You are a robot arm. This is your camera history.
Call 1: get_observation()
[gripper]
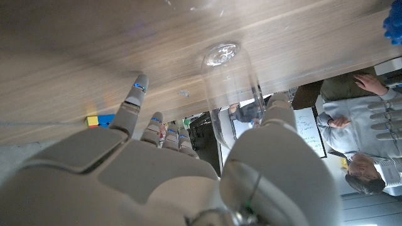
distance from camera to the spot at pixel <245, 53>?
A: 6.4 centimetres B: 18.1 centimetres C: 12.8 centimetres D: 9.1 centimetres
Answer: B
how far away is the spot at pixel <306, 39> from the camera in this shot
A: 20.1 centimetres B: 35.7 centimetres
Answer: A
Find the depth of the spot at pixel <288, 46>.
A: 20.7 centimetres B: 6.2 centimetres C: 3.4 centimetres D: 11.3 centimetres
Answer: A
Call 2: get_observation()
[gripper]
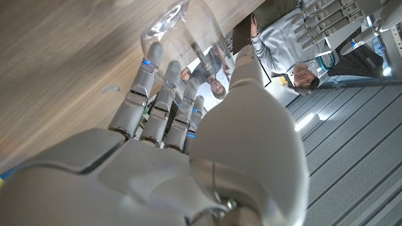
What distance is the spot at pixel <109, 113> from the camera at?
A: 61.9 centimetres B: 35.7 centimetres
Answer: B
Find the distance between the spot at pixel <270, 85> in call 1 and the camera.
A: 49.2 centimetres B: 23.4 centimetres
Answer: A
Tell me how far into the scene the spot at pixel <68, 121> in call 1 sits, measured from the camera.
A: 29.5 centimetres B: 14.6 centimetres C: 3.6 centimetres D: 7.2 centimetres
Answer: A
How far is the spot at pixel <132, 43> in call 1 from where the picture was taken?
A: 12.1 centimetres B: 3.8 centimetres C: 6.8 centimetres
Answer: A
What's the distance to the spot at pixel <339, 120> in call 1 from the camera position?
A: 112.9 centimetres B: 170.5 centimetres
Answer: A
